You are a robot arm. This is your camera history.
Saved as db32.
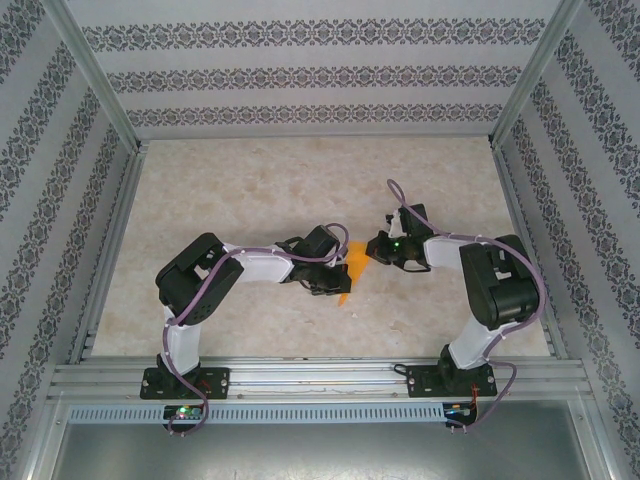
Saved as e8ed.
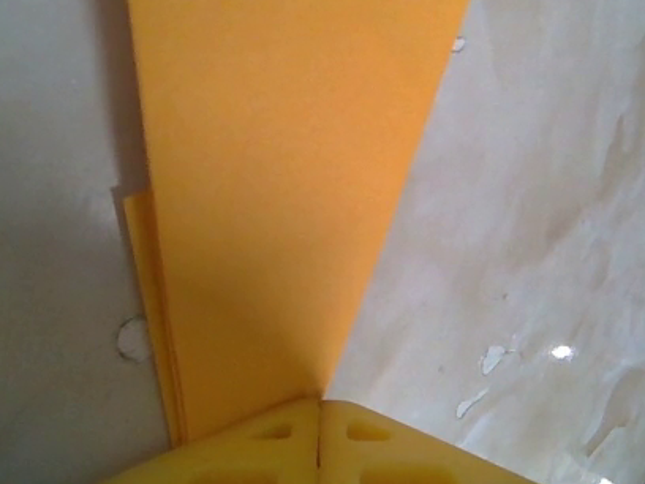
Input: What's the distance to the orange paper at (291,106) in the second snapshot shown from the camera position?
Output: 68 millimetres
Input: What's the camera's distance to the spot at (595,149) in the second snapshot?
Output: 133 millimetres
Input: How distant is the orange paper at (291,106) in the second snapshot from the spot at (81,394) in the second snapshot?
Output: 39 millimetres
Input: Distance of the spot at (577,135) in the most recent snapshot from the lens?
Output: 126 millimetres
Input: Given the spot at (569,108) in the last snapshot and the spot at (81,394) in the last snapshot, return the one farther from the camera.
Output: the spot at (569,108) in the last snapshot
